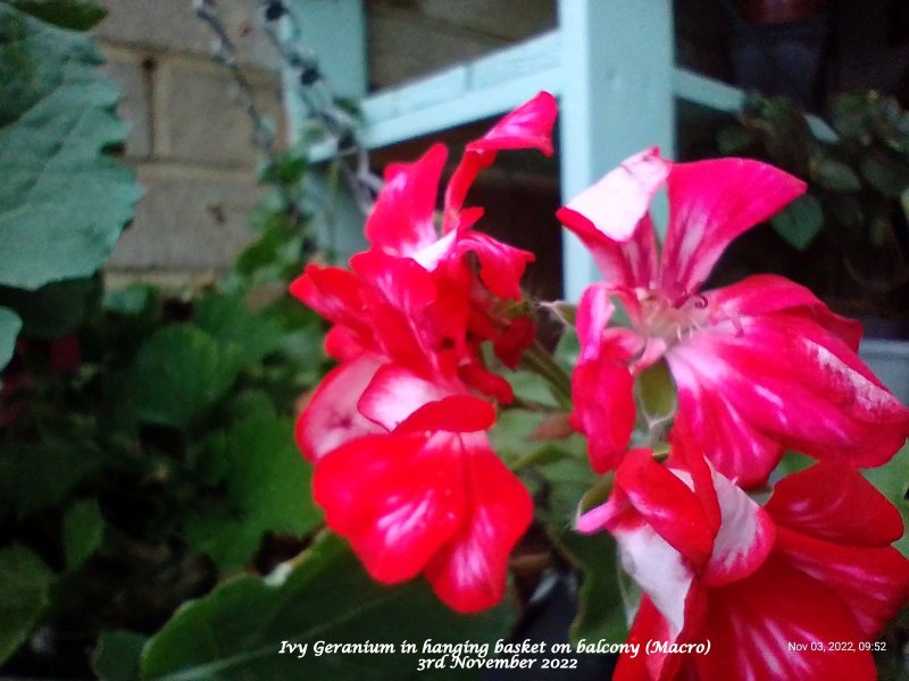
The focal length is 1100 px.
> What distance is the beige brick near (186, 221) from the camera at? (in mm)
Looks like 797 millimetres.
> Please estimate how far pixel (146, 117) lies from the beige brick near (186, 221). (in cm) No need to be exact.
8 centimetres
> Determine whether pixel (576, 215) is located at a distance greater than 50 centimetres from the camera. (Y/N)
N
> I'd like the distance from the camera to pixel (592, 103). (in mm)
The depth is 525 millimetres.
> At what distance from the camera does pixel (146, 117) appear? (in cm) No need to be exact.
Maybe 76 centimetres.
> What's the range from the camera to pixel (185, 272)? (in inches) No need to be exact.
Around 31 inches.
